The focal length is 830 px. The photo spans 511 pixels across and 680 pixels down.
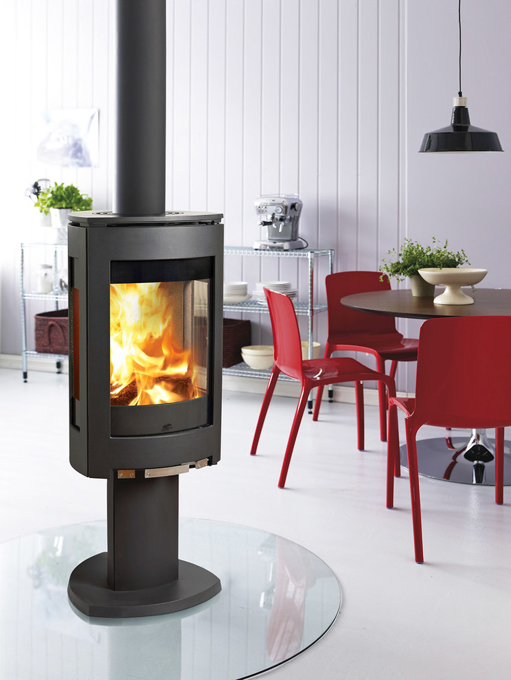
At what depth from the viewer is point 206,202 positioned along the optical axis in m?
5.35

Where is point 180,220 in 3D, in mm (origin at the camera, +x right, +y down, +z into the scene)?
(-200, -317, 2195)

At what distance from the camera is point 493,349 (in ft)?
9.08

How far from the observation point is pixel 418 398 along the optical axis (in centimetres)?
277

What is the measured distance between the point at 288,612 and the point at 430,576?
519 mm

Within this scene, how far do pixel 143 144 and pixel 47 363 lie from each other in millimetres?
3987

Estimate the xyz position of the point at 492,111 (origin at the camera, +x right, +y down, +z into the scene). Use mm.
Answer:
(1278, -1230, 4449)

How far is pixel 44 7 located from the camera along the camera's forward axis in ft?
18.7

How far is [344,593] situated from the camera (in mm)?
2465

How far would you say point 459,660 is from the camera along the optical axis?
2090 mm

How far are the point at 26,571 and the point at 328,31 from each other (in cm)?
360

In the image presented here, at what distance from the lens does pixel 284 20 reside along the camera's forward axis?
4973mm

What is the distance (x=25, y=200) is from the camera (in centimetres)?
591

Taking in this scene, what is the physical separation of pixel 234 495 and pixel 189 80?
3.03m

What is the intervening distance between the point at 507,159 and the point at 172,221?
2.83m

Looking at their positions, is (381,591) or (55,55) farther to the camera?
(55,55)

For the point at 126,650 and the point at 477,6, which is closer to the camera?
the point at 126,650

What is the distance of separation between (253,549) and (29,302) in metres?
3.78

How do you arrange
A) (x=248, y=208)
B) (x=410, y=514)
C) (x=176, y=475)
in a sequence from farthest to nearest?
(x=248, y=208) > (x=410, y=514) > (x=176, y=475)

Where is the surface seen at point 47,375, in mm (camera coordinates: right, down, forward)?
(-1471, 250, 5848)

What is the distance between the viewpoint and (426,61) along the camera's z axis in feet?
15.0

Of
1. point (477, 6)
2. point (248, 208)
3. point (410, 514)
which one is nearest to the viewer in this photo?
point (410, 514)

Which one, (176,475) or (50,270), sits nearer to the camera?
(176,475)
